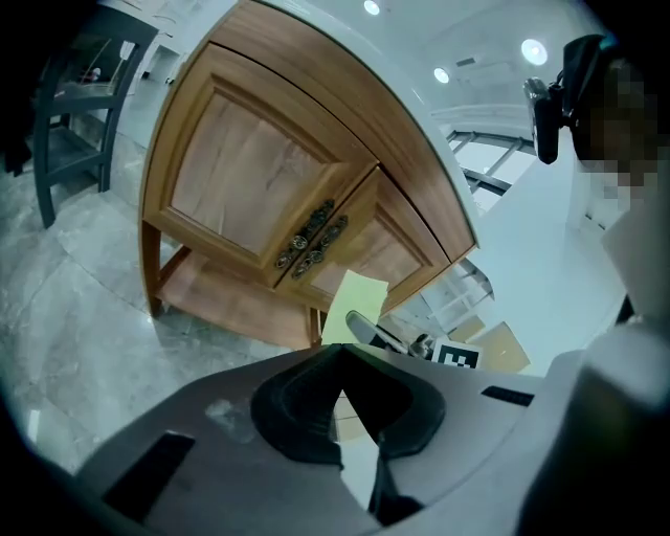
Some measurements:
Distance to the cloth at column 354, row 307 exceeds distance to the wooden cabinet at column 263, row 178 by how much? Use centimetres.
6.0 cm.
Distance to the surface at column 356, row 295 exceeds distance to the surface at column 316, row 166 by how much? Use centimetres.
5.8 cm.
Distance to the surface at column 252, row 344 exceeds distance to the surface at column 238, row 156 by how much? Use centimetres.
36.8 cm.
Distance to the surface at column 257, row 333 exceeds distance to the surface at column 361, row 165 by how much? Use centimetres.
27.7 cm.
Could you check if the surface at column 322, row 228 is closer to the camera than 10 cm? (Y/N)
N.
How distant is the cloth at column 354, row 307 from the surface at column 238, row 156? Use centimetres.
26.8 cm.
